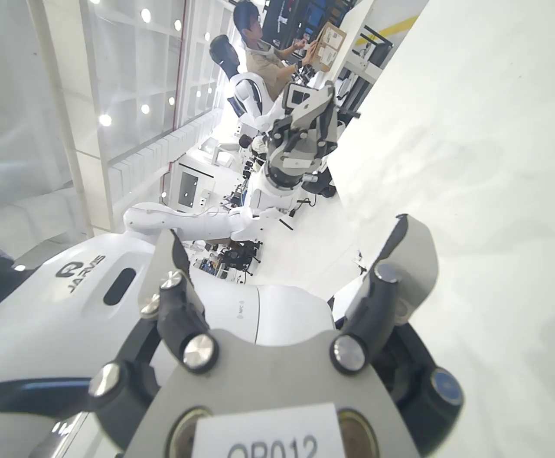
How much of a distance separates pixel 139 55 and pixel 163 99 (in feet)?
2.900

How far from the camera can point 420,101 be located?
13.43 inches

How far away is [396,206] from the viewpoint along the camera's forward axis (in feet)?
1.044

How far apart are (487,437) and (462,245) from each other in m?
0.150

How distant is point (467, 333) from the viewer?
0.564ft

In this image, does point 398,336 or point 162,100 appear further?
point 162,100

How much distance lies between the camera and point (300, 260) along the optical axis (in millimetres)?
2596

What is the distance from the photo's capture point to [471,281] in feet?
0.604

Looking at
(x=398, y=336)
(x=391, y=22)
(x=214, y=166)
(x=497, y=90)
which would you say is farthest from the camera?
(x=214, y=166)

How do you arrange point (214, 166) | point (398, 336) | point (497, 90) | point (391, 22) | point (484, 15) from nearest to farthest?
point (398, 336), point (497, 90), point (484, 15), point (391, 22), point (214, 166)

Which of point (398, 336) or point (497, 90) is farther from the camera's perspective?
point (497, 90)

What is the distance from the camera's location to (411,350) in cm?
7.2

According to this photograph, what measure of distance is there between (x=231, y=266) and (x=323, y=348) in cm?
422.6

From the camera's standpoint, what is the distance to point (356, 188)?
1.504 feet

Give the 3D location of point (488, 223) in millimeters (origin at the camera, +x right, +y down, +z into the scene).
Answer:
(194, 9, 189)

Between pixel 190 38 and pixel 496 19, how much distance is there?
5.479 m

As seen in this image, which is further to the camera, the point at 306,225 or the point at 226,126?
the point at 226,126

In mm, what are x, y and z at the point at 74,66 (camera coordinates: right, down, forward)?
(-2576, -1768, 2273)

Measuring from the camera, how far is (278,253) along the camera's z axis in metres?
3.411

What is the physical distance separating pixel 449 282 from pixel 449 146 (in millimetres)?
180

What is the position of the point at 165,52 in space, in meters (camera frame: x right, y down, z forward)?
(-2.370, -3.064, 3.648)

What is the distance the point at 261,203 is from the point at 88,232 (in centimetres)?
471.4

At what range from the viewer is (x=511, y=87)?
0.701 feet
